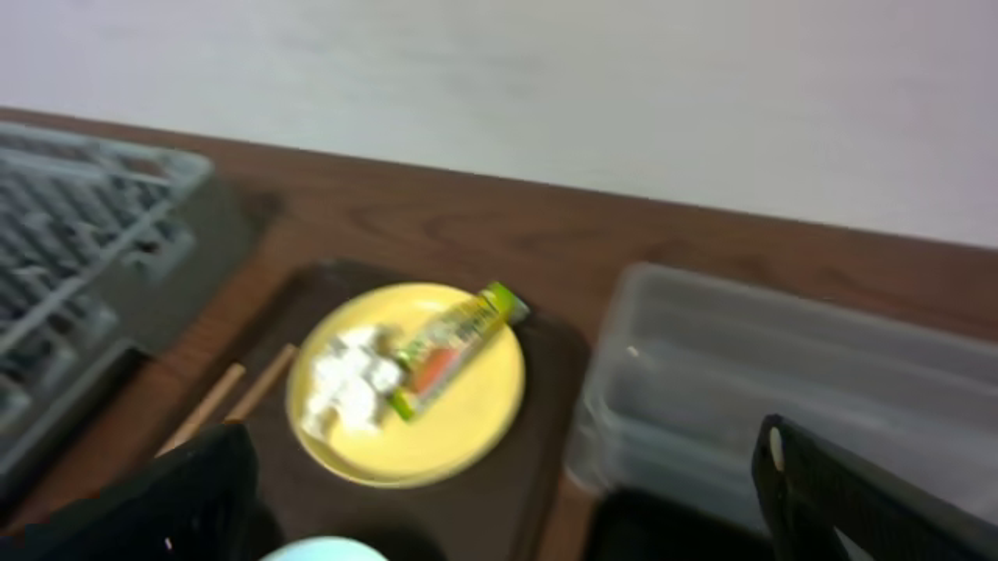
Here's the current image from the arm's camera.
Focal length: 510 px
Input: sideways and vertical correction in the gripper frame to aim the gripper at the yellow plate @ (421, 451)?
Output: 55 mm left and 201 mm down.
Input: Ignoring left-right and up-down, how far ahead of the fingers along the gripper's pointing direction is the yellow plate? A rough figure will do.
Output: 215 mm.
